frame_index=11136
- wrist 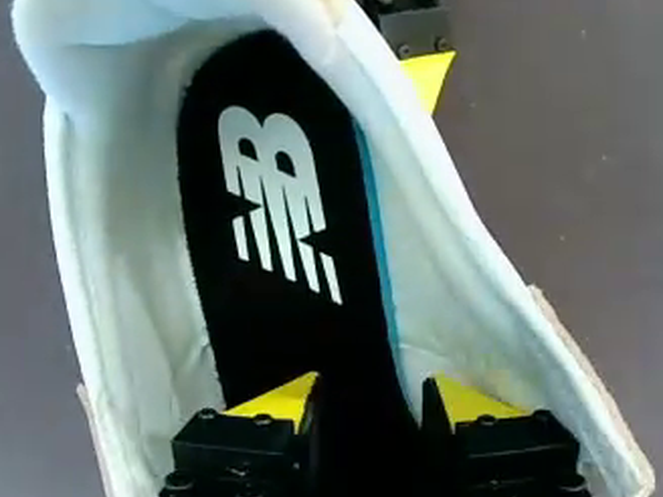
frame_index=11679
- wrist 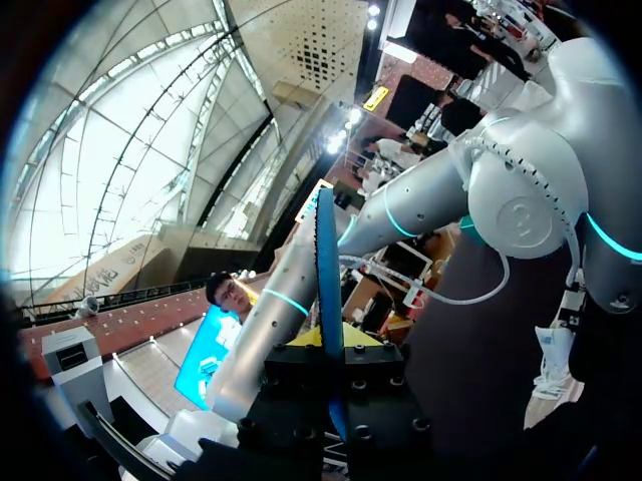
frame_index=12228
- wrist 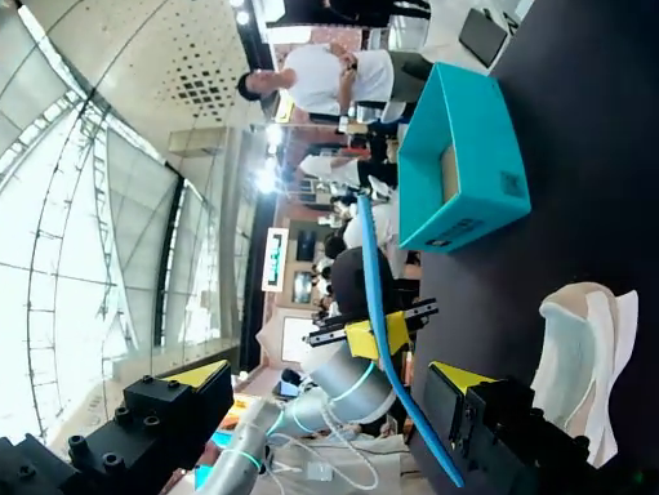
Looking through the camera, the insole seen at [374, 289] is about 16.6 cm away.
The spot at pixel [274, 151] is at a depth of 661.1 cm.
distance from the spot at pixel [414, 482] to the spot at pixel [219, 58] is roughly 656.3 cm
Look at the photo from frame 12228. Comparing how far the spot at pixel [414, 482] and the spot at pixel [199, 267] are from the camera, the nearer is the spot at pixel [414, 482].
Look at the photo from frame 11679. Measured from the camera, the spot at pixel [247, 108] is 419.2 cm away.
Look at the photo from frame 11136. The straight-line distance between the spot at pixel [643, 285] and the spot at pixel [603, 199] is 4.8 cm.
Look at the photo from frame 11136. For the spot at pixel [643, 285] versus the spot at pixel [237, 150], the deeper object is the spot at pixel [643, 285].
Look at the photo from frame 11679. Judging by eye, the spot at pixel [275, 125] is 542.3 cm from the camera.
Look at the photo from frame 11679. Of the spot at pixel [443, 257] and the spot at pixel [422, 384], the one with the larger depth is the spot at pixel [443, 257].
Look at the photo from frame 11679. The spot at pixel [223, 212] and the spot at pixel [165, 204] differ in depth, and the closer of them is the spot at pixel [165, 204].
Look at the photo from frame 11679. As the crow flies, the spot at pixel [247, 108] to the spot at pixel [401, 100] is 436.1 cm.
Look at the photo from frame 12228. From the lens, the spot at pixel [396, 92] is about 148.7 cm away.
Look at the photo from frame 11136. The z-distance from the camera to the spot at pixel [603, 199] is 15.3 cm.
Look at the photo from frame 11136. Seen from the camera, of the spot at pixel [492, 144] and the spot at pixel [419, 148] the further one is the spot at pixel [492, 144].
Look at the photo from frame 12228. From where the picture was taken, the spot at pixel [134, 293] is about 424.3 cm away.
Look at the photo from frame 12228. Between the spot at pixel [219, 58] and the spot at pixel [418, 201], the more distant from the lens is the spot at pixel [219, 58].
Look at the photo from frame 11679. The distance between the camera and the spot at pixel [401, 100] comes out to 496.6 cm.
